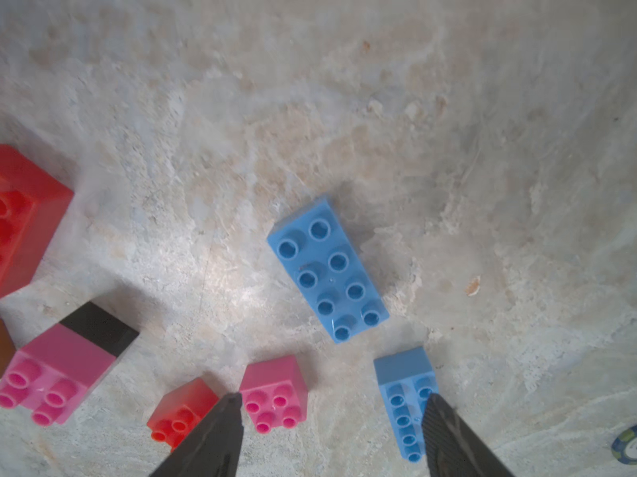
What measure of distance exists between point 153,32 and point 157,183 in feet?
0.19

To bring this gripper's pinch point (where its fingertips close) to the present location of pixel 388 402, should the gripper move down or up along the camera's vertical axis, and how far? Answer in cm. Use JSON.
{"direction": "down", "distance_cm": 3.0}

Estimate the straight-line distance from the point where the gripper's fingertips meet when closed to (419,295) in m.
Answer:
0.08

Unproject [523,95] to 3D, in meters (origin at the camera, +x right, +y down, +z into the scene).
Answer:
(0.090, -0.058, 0.117)

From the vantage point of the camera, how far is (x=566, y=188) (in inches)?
5.05

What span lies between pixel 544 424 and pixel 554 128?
7.42 inches

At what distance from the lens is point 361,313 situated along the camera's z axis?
130mm

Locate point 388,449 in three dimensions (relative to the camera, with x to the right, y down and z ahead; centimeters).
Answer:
(5.2, 14.7, 19.0)

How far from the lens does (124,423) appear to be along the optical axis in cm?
18.6

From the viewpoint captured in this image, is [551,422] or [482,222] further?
[551,422]

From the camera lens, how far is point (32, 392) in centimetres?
13.1

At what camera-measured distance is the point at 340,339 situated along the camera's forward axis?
0.433ft

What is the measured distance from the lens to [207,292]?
0.499 feet

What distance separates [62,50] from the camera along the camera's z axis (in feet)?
0.39

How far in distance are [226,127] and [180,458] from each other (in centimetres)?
11.4

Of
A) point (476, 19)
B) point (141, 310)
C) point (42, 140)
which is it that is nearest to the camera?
point (476, 19)

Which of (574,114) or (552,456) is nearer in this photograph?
(574,114)

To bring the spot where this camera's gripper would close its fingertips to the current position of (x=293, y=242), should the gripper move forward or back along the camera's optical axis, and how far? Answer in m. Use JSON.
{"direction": "forward", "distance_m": 0.024}

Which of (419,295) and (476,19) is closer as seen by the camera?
(476,19)

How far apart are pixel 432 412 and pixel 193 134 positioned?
0.14 m

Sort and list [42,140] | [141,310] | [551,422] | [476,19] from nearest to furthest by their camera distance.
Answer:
[476,19], [42,140], [141,310], [551,422]

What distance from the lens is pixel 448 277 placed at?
0.14m

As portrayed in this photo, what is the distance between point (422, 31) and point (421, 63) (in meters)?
0.01

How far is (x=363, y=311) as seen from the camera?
12.8 cm

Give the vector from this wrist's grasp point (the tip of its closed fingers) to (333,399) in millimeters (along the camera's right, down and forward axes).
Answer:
(6, 46, 84)

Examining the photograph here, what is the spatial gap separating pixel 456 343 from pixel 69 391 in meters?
0.21

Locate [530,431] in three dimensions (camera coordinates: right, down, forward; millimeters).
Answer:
(154, 130, 181)
